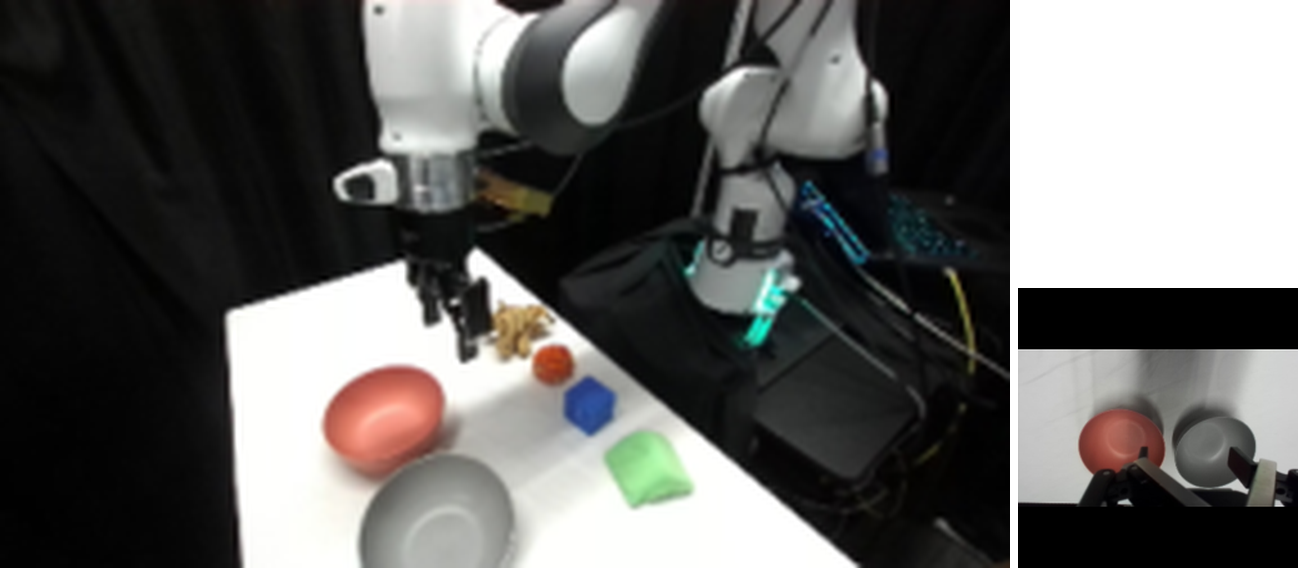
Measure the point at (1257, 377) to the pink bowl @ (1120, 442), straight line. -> 34.1 centimeters
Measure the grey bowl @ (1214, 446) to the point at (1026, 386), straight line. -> 43.7 centimeters
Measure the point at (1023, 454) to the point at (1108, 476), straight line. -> 39.3 centimeters
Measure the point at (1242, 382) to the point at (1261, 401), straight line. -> 6.9 centimeters
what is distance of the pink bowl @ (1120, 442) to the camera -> 36.1 centimeters
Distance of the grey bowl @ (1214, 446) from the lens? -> 37.9 centimeters
